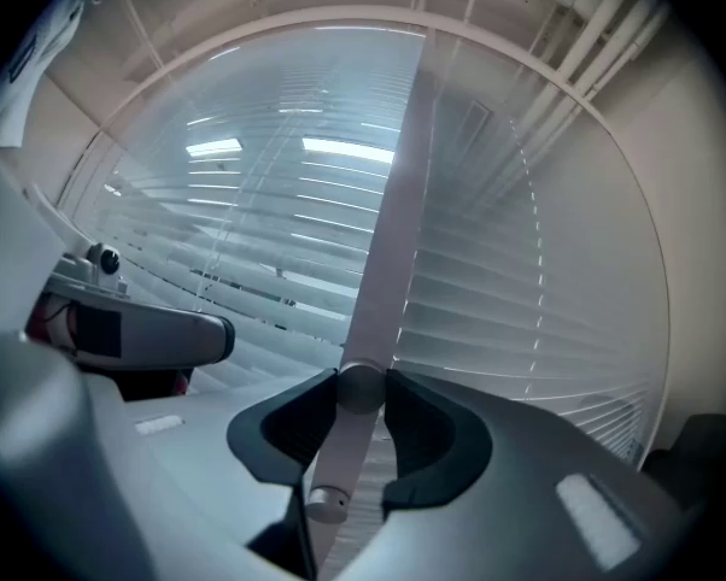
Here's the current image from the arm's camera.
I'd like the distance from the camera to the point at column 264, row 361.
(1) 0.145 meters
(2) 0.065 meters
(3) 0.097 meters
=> 1
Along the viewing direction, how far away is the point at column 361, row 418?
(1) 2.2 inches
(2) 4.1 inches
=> 2
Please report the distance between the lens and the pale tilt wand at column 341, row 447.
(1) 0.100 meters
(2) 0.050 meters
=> 1
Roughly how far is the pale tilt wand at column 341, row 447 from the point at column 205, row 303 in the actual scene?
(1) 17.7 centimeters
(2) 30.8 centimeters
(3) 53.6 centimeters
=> 1
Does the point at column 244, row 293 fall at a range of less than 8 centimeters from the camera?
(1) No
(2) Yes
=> 1
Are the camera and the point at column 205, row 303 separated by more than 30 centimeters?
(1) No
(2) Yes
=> 1
